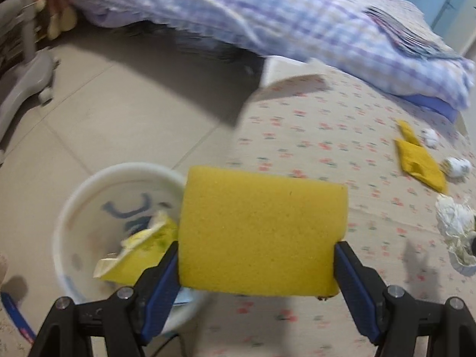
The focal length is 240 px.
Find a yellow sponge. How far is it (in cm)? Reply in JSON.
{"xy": [262, 232], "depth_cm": 10.5}
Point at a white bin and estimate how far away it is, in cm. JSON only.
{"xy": [78, 212], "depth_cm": 21.0}
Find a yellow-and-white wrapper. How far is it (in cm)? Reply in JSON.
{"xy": [142, 246], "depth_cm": 24.0}
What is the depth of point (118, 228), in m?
0.306
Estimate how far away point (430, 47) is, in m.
0.339
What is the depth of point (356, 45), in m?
0.396
